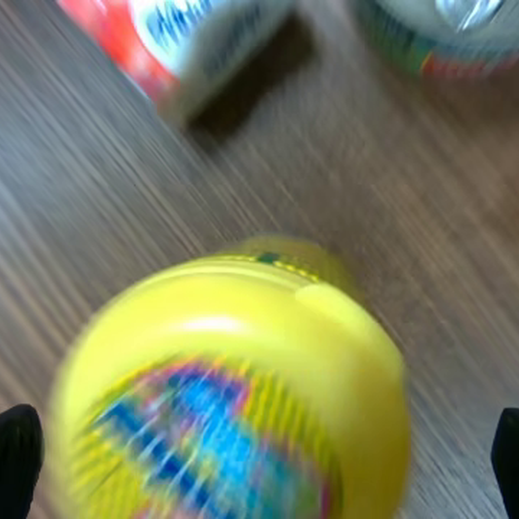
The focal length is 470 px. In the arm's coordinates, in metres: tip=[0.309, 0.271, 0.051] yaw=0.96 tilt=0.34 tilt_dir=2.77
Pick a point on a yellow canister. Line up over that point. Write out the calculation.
Yellow canister: pixel (229, 408)
Spot straight below the gripper: (266, 430)
Gap right in the image: about -0.004 m
Gap up in the image: about 0.016 m
Image right, in the arm's axes = (cos(yaw), sin(yaw)) = (cos(0.96), sin(0.96)) = (0.574, 0.819)
Image up, in the arm's axes = (-sin(yaw), cos(yaw)) = (-0.819, 0.574)
Move = gap right * image right + gap up * image up = -0.004 * (0.574, 0.819) + 0.016 * (-0.819, 0.574) = (-0.015, 0.006) m
New position = tip + move = (0.309, 0.271) + (-0.015, 0.006) = (0.294, 0.277) m
Distance to move = sqrt((-0.015)^2 + 0.006^2) = 0.016 m
Already lined up (within 0.02 m)? 0.016 < 0.02, so yes
